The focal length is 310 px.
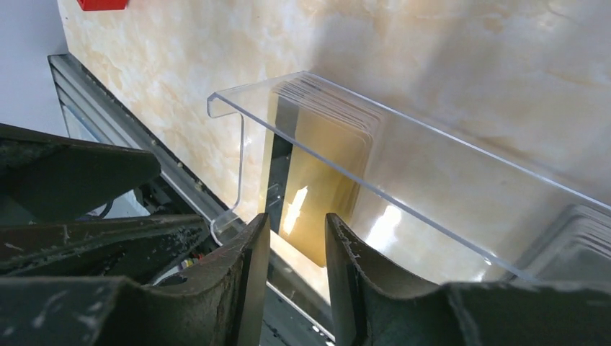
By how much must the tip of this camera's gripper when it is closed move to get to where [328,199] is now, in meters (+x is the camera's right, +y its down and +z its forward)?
(0.015, -0.009, 0.003)

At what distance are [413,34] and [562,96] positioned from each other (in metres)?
0.06

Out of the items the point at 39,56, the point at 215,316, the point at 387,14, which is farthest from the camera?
the point at 39,56

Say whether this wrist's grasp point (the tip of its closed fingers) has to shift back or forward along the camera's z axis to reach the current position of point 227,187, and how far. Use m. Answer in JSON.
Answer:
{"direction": "forward", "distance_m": 0.125}

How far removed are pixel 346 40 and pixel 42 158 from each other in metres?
0.14

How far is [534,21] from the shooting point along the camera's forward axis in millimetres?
105

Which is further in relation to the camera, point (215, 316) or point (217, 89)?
point (217, 89)

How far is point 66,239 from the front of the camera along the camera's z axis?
0.295ft

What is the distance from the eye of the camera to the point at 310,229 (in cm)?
17.0

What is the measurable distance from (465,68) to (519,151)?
39 millimetres

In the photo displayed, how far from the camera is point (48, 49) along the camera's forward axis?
1.373 ft

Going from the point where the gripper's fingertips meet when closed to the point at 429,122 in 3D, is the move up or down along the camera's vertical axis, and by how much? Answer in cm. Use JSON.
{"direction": "up", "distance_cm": 4.4}

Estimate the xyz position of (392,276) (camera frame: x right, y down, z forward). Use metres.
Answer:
(0.021, 0.025, 0.076)

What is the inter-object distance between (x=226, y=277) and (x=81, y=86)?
0.45 m

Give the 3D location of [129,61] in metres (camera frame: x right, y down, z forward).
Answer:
(-0.167, -0.107, 0.291)

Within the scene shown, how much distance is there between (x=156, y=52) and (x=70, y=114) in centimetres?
29.7

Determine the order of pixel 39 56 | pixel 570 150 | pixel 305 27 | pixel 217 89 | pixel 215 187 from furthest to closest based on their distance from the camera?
1. pixel 39 56
2. pixel 215 187
3. pixel 217 89
4. pixel 305 27
5. pixel 570 150

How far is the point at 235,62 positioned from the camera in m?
0.20

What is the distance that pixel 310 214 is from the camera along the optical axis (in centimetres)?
16.4

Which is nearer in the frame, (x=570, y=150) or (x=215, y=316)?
(x=215, y=316)

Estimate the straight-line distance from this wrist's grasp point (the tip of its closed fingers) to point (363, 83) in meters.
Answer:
0.07

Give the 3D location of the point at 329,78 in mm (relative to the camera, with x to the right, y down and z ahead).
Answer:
(13, -51, 164)

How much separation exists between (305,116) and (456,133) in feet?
0.22

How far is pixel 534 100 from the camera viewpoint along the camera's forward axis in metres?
0.11

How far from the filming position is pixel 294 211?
0.17m

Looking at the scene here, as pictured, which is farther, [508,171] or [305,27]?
[305,27]

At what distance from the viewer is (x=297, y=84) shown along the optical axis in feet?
0.52
